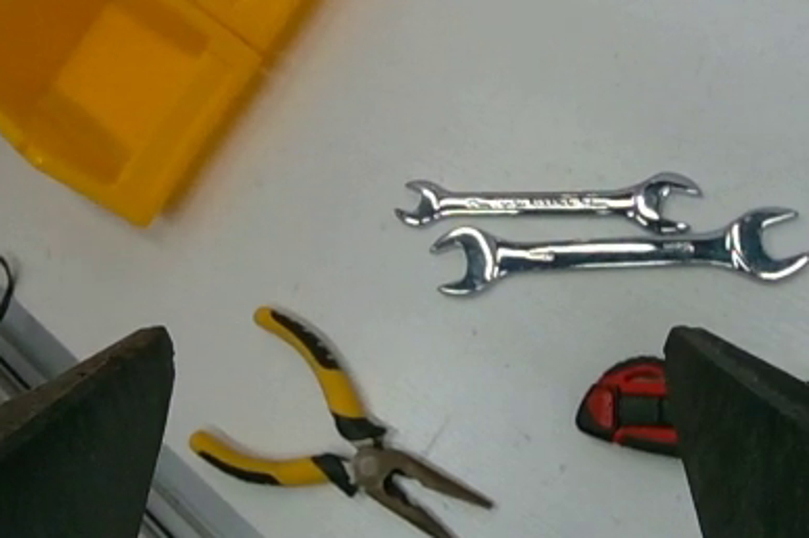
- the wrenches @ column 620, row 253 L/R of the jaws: right
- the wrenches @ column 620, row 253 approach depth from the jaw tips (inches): 6.2
